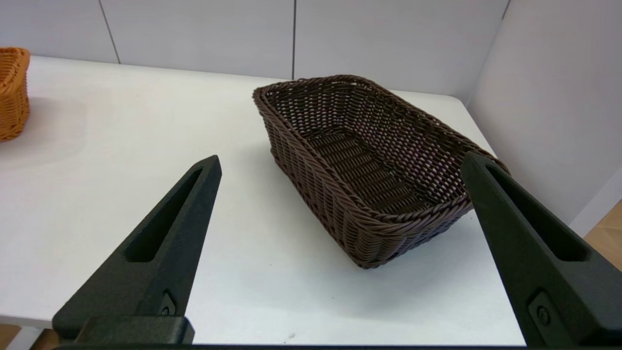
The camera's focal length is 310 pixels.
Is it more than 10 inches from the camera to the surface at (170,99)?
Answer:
Yes
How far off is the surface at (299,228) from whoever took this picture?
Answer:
About 14.3 inches
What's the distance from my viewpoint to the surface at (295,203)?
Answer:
About 15.5 inches
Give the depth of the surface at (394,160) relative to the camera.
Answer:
About 17.5 inches
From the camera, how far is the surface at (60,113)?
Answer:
About 20.6 inches
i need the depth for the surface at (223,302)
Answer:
About 11.4 inches
